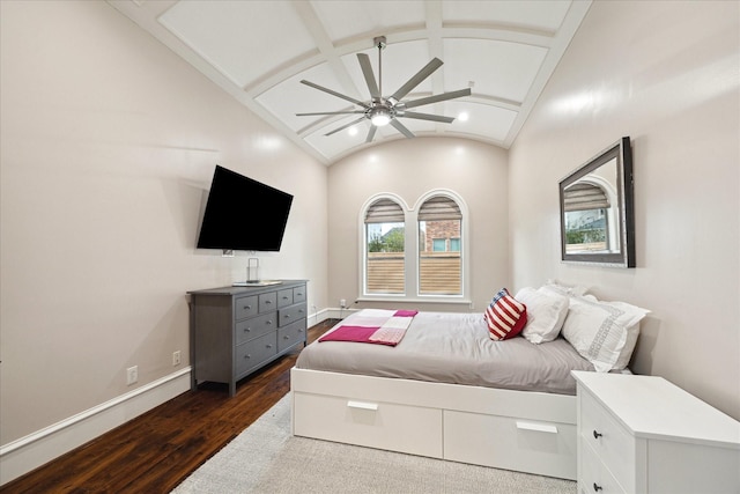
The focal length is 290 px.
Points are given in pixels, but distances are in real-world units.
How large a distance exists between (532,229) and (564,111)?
1428 mm

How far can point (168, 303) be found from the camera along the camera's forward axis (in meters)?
2.55

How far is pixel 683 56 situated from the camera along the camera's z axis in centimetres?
133

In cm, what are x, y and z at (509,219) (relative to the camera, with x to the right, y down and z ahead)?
(232, -46, 482)

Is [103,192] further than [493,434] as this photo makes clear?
Yes

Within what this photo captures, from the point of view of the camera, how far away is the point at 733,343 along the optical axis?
1108 millimetres

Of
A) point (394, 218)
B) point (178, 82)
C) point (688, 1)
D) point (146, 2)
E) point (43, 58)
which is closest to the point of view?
point (688, 1)

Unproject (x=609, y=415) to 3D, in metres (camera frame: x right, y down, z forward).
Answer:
(0.93, 0.65, 1.12)

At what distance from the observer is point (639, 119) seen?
5.33 feet

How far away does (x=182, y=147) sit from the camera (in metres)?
2.72

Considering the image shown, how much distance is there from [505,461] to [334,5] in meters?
3.56

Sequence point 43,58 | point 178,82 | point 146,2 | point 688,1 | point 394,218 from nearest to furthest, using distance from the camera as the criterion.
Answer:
point 688,1, point 43,58, point 146,2, point 178,82, point 394,218

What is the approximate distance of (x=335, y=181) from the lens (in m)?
5.69

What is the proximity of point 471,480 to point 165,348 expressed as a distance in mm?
2533

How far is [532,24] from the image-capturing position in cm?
251

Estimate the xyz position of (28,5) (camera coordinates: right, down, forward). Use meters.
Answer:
(-2.05, -1.45, 1.74)

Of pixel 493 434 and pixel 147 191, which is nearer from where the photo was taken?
pixel 493 434

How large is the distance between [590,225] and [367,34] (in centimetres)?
259

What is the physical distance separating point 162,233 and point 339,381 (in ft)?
6.50

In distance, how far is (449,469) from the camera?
170 cm

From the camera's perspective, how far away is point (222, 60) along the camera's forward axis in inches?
113

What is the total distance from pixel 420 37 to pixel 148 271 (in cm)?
322

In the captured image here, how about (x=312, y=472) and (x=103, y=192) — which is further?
(x=103, y=192)
